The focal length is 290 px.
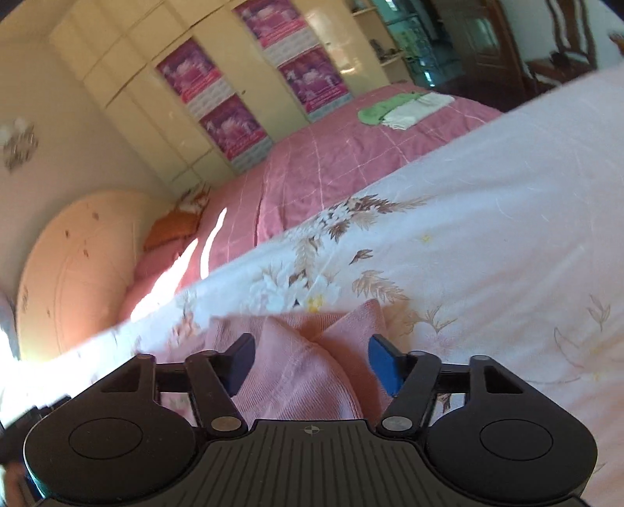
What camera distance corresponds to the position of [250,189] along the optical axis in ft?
5.14

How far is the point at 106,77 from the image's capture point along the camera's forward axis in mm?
1550

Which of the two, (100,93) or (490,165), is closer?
(490,165)

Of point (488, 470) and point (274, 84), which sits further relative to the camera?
point (274, 84)

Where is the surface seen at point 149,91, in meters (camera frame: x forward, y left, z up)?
(1.756, 1.311, 1.440)

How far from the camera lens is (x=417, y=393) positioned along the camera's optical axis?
7.0cm

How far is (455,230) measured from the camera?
0.23 m

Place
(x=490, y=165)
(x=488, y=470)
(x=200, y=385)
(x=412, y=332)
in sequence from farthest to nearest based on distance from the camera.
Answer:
1. (x=490, y=165)
2. (x=412, y=332)
3. (x=200, y=385)
4. (x=488, y=470)

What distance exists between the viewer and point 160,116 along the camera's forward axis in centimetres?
192.4

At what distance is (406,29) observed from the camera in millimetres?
2751

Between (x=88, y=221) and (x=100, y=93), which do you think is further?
(x=100, y=93)

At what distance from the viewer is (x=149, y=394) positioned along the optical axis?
0.205 ft

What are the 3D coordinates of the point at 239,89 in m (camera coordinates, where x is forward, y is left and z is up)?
(1.902, 0.562, 1.399)

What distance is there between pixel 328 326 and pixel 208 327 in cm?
17.4

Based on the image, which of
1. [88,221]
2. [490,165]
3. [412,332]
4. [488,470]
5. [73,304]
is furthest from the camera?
[88,221]

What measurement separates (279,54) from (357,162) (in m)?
1.51

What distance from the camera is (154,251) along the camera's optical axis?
160.8cm

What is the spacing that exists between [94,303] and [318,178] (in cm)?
129.5

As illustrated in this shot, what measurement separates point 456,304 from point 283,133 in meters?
2.31

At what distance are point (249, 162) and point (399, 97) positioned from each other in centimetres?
146.8

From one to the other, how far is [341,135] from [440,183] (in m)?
1.12

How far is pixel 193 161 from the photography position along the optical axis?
2233mm

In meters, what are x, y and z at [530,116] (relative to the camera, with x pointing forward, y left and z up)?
(0.260, -0.284, 0.201)
